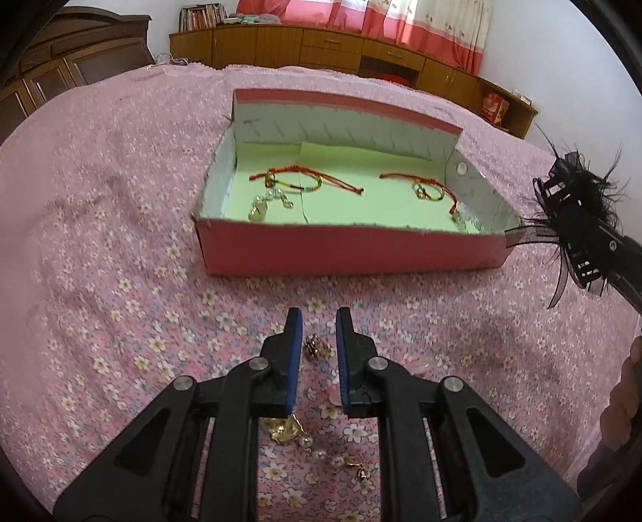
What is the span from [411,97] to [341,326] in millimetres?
1030

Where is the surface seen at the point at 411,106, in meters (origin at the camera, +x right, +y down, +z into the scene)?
(0.205, -0.325, 0.437)

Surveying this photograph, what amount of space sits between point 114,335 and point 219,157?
0.151 meters

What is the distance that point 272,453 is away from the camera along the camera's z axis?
9.5cm

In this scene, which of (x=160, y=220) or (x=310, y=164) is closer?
(x=160, y=220)

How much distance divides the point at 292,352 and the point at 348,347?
0.069 ft

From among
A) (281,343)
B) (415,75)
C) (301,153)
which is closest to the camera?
(281,343)

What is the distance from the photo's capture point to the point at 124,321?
4.64 inches

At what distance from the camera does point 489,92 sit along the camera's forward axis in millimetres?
1356

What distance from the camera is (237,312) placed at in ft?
0.470

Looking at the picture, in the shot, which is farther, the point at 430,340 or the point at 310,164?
the point at 310,164

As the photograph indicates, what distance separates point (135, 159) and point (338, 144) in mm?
251

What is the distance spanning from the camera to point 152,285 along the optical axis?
0.140 meters

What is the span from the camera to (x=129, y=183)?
0.178m

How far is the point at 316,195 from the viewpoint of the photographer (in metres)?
0.225

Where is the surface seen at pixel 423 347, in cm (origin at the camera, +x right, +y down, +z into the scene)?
(7.0, 5.9, 14.3)

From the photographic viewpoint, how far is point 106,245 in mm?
147
